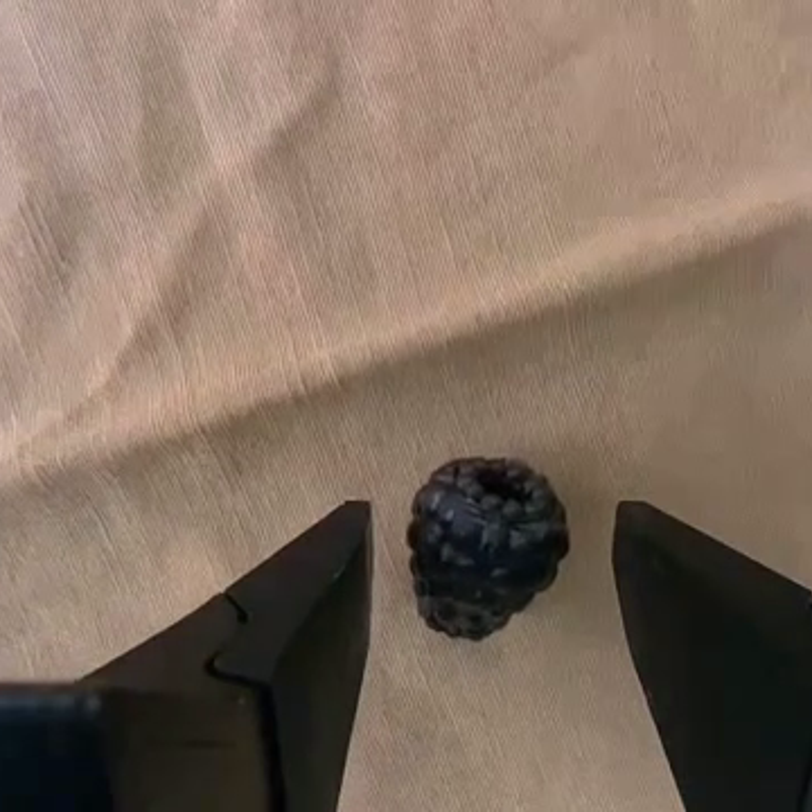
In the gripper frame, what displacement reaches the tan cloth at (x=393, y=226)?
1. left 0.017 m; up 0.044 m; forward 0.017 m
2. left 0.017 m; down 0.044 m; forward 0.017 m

1

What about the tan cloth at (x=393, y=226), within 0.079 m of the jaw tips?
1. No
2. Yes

2

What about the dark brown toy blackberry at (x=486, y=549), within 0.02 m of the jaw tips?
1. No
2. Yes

2

